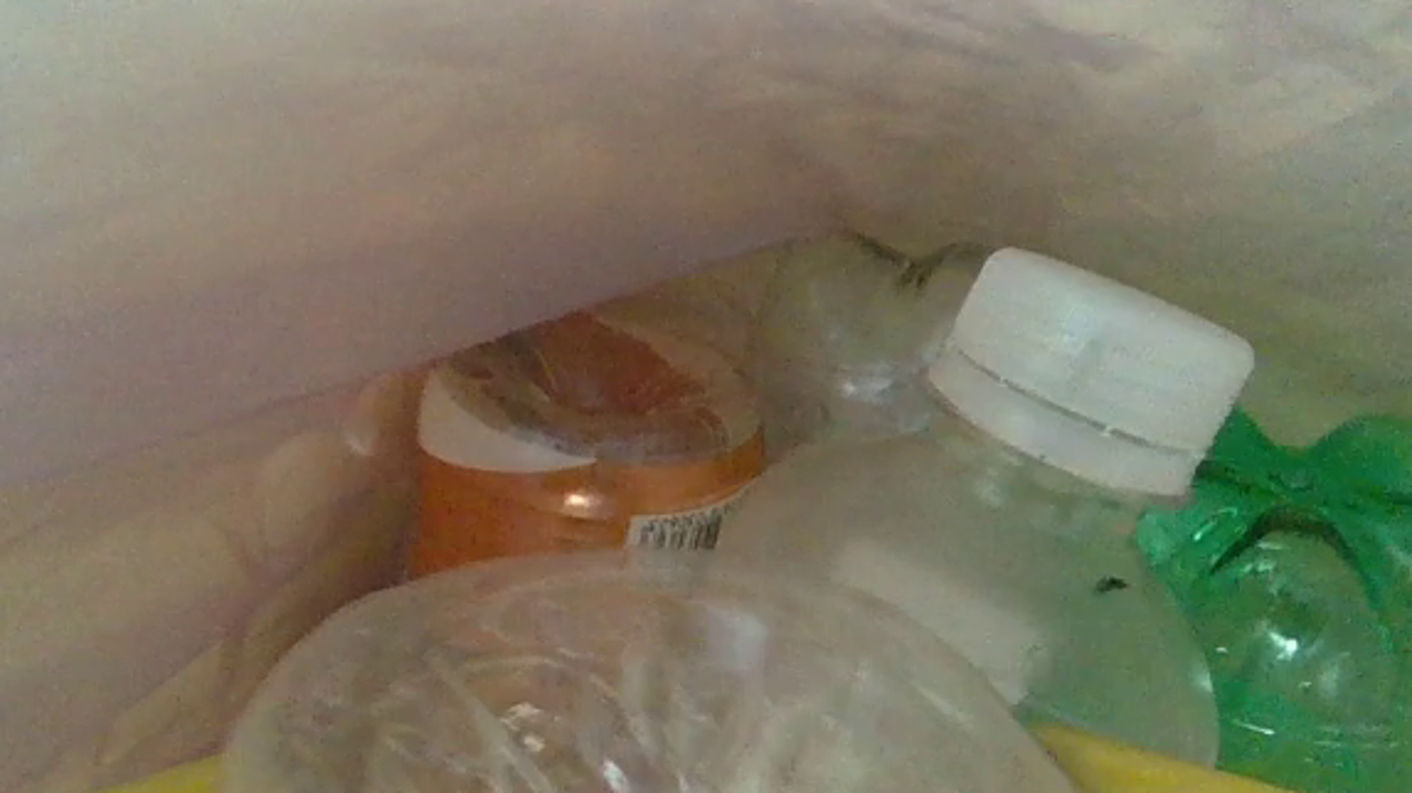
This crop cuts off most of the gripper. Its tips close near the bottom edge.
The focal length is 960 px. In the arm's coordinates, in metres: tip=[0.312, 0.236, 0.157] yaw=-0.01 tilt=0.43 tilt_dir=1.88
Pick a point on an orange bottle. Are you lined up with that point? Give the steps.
Orange bottle: pixel (575, 481)
Spot straight below the gripper: (648, 783)
Error right in the picture ≈ -0.016 m
Error up in the picture ≈ 0.025 m
Picture right, in the arm's axes = (cos(yaw), sin(yaw)) = (cos(-0.01), sin(-0.01)) = (1.000, -0.010)
Picture up, in the arm's axes = (-sin(yaw), cos(yaw)) = (0.010, 1.000)
Move = error right × picture right + error up × picture up = -0.016 × (1.000, -0.010) + 0.025 × (0.010, 1.000) = (-0.016, 0.025) m
Goal = tip + move = (0.312, 0.236) + (-0.016, 0.025) = (0.296, 0.261) m
Length of the move = √((-0.016)² + 0.025²) = 0.030 m
Lined up (within 0.02 m)? 0.030 ≥ 0.02, so no
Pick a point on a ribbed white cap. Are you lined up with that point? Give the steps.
Ribbed white cap: pixel (1080, 382)
Spot straight below the gripper: (648, 783)
Error right in the picture ≈ 0.042 m
Error up in the picture ≈ 0.037 m
Picture right, in the arm's axes = (cos(yaw), sin(yaw)) = (cos(-0.01), sin(-0.01)) = (1.000, -0.010)
Picture up, in the arm's axes = (-sin(yaw), cos(yaw)) = (0.010, 1.000)
Move = error right × picture right + error up × picture up = 0.042 × (1.000, -0.010) + 0.037 × (0.010, 1.000) = (0.042, 0.037) m
Goal = tip + move = (0.312, 0.236) + (0.042, 0.037) = (0.354, 0.273) m
Length of the move = √(0.042² + 0.037²) = 0.056 m
Lined up (within 0.02 m)? 0.056 ≥ 0.02, so no
